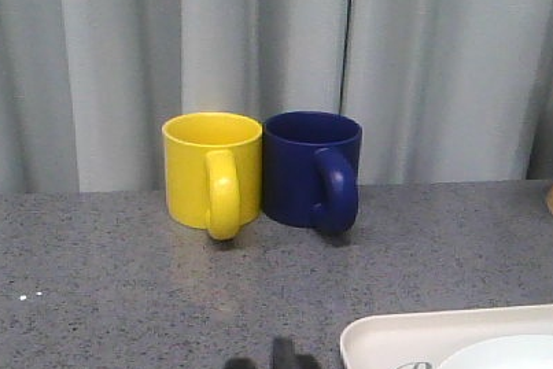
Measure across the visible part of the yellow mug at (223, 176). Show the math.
Physical size ≈ 8.4 cm
Opposite edges: (166, 176), (261, 176)
Size in pixels = 261 - 166 = 95 px
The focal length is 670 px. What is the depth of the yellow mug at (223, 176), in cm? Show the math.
Distance = focal length × physical size / size in pixels = 670 × 8.4 / 95 = 59.2 cm
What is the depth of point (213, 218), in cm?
55.1
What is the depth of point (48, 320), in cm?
47.6
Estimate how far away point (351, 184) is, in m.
0.552
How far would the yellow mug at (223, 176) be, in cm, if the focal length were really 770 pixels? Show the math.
Distance = focal length × physical size / size in pixels = 770 × 8.4 / 95 = 68.1 cm
